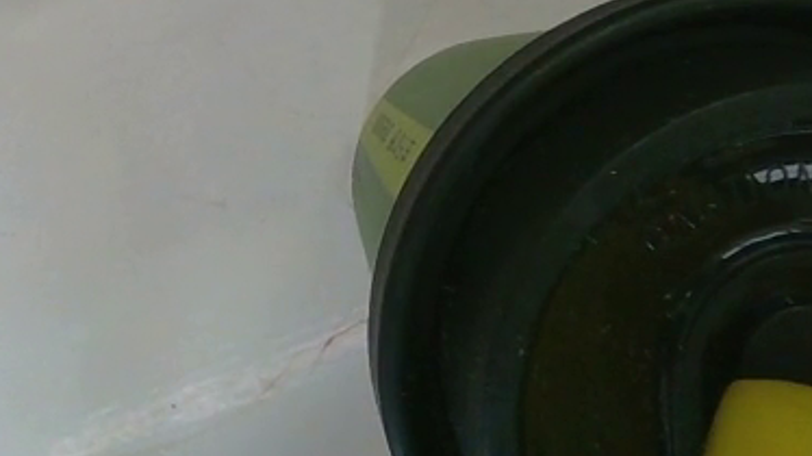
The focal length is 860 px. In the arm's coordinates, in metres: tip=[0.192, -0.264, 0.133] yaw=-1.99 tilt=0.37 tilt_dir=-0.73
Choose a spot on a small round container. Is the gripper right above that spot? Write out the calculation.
Small round container: pixel (682, 194)
Going straight down, the gripper lands at: (246, 205)
Gap right in the picture ≈ 0.041 m
Gap up in the picture ≈ 0.026 m
Picture right, in the arm's axes = (cos(yaw), sin(yaw)) = (cos(-1.99), sin(-1.99)) = (-0.407, -0.913)
Picture up, in the arm's axes = (-sin(yaw), cos(yaw)) = (0.913, -0.407)
Move = gap right × picture right + gap up × picture up = 0.041 × (-0.407, -0.913) + 0.026 × (0.913, -0.407) = (0.007, -0.048) m
Goal = tip + move = (0.192, -0.264) + (0.007, -0.048) = (0.199, -0.312) m
Distance to move = √(0.007² + (-0.048)²) = 0.049 m
Lined up (within 0.02 m)? 0.049 ≥ 0.02, so no
